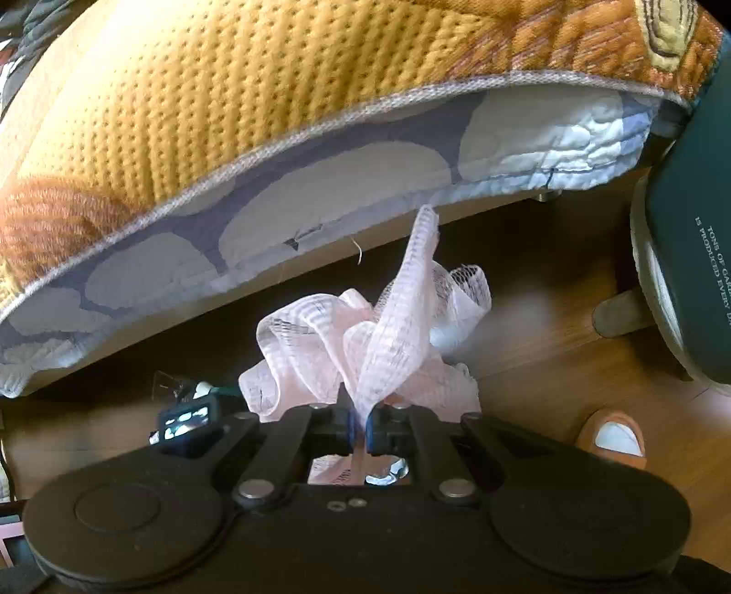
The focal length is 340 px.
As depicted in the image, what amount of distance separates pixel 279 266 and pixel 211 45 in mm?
148

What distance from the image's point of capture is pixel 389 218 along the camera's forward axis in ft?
0.605

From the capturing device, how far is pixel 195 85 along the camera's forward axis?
3.32 inches

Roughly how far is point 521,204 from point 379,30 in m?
0.398

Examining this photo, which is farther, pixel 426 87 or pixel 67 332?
pixel 67 332

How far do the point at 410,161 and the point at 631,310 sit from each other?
0.322 m

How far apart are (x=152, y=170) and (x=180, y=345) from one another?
47.7cm

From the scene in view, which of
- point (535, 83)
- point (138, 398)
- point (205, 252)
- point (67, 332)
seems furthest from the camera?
point (138, 398)

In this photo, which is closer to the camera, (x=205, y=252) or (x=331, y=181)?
(x=331, y=181)

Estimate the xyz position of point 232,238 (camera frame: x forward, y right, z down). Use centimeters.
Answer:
(16.2, -6.5, -3.7)

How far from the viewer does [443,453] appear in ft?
0.227

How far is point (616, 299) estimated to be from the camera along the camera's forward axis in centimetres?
31.9

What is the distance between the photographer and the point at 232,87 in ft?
0.288

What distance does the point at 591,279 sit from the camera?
1.220 feet

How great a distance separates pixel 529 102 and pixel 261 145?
110mm

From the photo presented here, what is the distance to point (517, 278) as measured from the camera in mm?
401

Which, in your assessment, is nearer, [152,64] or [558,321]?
[152,64]

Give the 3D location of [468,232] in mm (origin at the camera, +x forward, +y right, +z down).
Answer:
(425, 142, -104)

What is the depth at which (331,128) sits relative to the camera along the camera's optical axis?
109mm

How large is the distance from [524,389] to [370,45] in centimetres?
39.8

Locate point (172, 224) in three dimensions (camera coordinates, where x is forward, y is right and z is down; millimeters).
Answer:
(133, -84, -39)

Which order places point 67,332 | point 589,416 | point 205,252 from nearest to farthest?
point 205,252 < point 67,332 < point 589,416

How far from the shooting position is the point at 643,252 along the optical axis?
0.742ft
